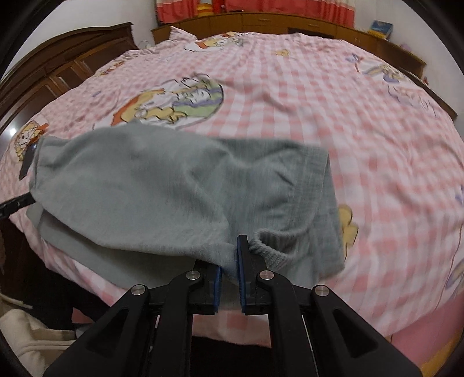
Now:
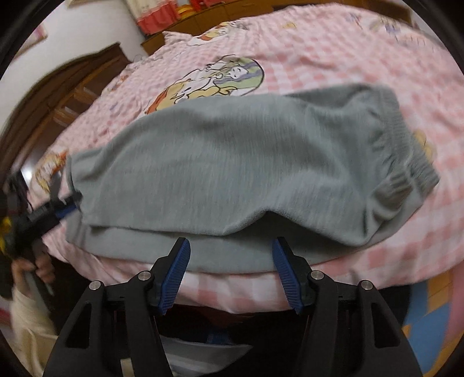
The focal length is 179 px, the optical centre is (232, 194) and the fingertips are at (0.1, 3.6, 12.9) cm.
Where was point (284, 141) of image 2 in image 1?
[175, 187]
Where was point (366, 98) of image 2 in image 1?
[287, 159]
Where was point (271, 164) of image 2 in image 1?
[162, 205]
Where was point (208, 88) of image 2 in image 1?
[165, 108]
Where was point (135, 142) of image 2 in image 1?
[88, 150]
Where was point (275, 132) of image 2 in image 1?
[170, 177]
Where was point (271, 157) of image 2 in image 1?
[164, 198]
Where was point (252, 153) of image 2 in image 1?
[153, 190]
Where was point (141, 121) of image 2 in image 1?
[97, 133]
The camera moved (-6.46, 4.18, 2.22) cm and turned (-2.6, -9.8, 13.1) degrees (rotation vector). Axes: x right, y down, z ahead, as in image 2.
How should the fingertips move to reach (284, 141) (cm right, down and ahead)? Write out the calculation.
Same point in image 1: (175, 187)
Lens distortion: small
With the camera's turn undone = (175, 187) rotated by (2.6, 9.8, -13.1) degrees = (206, 189)
Parallax in x = 206 − 284 = -78 px
Pixels from centre = 206 − 232 = -26 px
Depth = (focal length × move right − pixels from centre × move ahead) ÷ parallax = (179 × (-6.46) − (-26) × 2.22) ÷ (-78) = (-1156.34 − (-57.72)) ÷ (-78) = -1098.62 ÷ (-78) = 14.1 cm
Right of the camera ≈ 4.4 cm
Down from the camera ≈ -4.5 cm
Offset = (right, down, depth) − fingertips = (4.4, -4.5, 14.1) − (0.1, 3.6, 12.9) = (4.3, -8.1, 1.2) cm
If I closed now, would that point be between the fingertips? no
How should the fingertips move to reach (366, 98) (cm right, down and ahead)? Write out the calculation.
Same point in image 1: (287, 159)
Lens distortion: too large to triangulate
Depth ≈ 12.0 cm
Right of the camera ≈ 13.4 cm
Down from the camera ≈ -9.6 cm
Offset = (right, down, depth) − fingertips = (13.4, -9.6, 12.0) − (0.1, 3.6, 12.9) = (13.3, -13.2, -0.9) cm
If I closed now, would that point be between the fingertips? no
